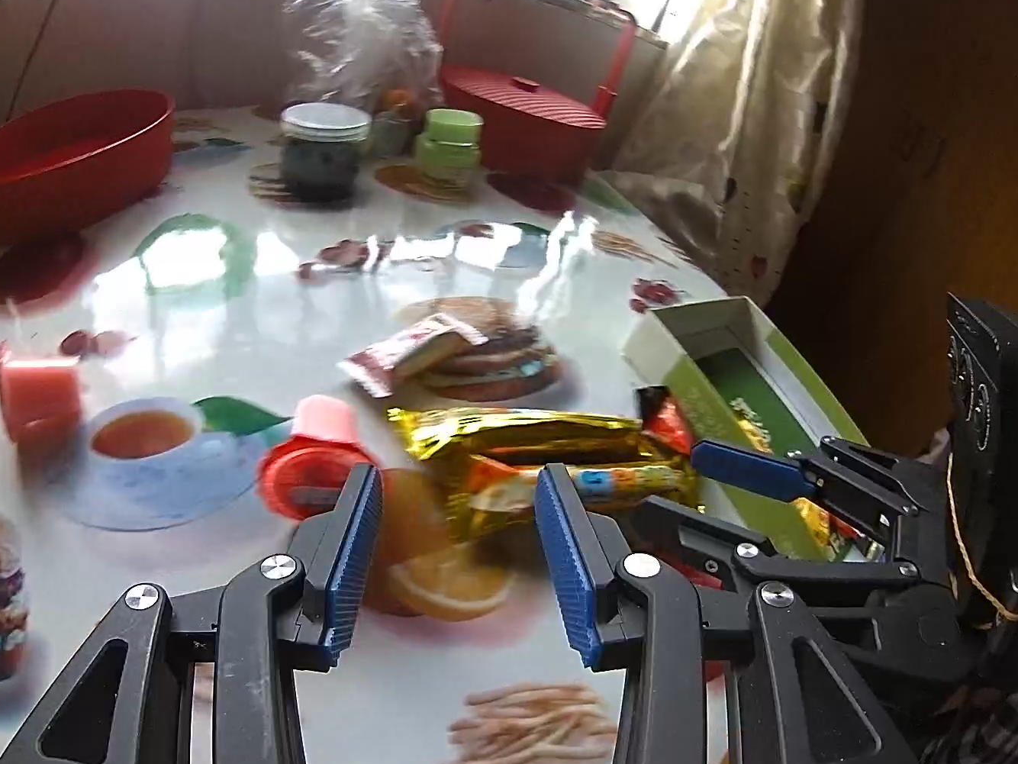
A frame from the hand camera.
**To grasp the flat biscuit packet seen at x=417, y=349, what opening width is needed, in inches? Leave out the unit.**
0.9

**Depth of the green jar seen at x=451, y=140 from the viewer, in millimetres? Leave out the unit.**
380

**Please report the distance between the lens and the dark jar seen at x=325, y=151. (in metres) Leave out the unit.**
0.328

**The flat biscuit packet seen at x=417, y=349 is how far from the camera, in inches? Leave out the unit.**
9.0

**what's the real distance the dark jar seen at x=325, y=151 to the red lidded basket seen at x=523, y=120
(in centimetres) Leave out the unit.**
21.4

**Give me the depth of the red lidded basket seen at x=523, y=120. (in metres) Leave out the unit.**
0.430

